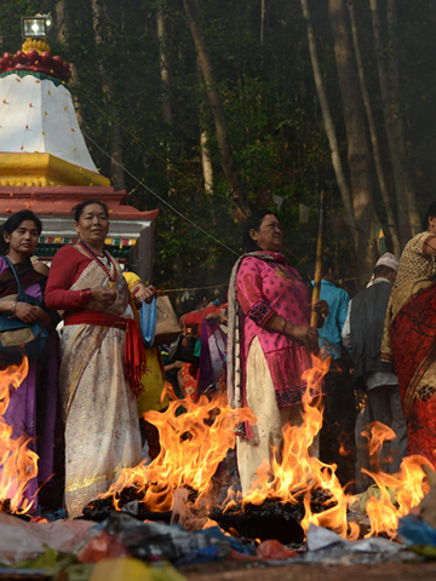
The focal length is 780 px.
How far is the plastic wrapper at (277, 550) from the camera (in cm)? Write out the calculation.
Edge pixels: (256, 553), (297, 553)
True size ≈ 15.4 cm
Apparent size = 297 - 256 = 41 px
Distance = focal length * true size / apparent size = 780 * 15.4 / 41 = 293.0 cm
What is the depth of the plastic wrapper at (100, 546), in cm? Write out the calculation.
Edge pixels: (78, 557), (125, 547)
True size ≈ 16.1 cm
Apparent size = sqrt((125 - 78)^2 + (557 - 547)^2) = 48 px
Distance = focal length * true size / apparent size = 780 * 16.1 / 48 = 261.6 cm
